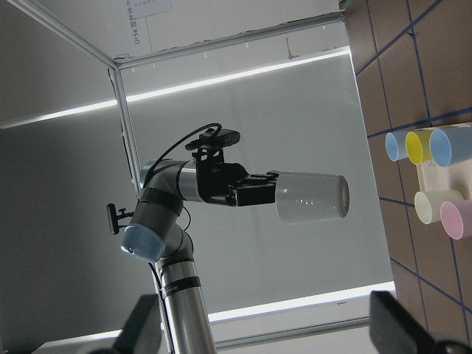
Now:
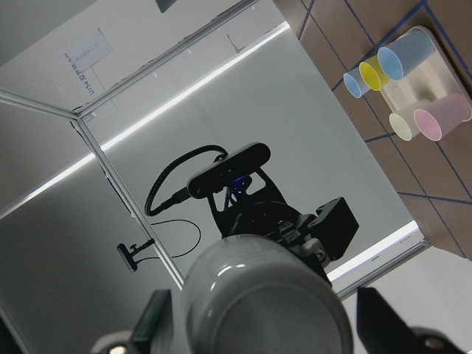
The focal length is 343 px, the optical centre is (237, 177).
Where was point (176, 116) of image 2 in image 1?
[208, 96]
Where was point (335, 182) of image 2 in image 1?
[332, 217]
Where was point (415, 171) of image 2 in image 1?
[417, 248]
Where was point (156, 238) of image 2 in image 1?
hidden
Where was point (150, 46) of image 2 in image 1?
[208, 20]
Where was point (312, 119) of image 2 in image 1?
[335, 149]
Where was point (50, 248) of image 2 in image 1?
[42, 174]
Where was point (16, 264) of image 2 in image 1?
[5, 176]
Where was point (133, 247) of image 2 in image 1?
[122, 211]
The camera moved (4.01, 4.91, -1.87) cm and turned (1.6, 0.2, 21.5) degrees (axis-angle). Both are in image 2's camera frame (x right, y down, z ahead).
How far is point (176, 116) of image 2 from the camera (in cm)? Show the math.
Match in image 1: (208, 96)
Lens distortion: small
Corrected for the turn = (208, 96) rotated by (-1.6, -0.2, -21.5) degrees = (181, 122)
Disparity in y = 122 - 116 = 6 px, too small to triangulate
Depth ≈ 261.5 cm
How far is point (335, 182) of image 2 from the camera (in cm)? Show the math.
Match in image 1: (332, 217)
Lens distortion: small
Corrected for the turn = (332, 217) rotated by (-1.6, -0.2, -21.5) degrees = (341, 189)
Disparity in y = 189 - 182 = 7 px, too small to triangulate
Depth ≈ 258.9 cm
